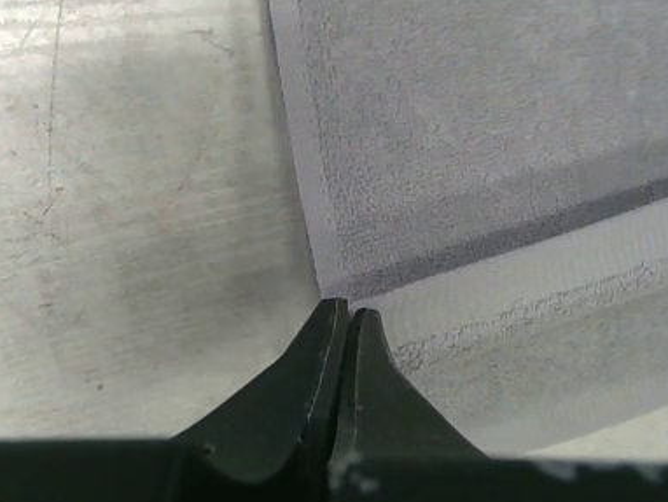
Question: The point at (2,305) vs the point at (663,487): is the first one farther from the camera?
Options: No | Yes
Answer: Yes

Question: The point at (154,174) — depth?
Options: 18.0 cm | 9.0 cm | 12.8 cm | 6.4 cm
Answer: 18.0 cm

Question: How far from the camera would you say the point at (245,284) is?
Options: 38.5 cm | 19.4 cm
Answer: 19.4 cm

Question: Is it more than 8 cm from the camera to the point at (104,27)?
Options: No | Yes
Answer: Yes

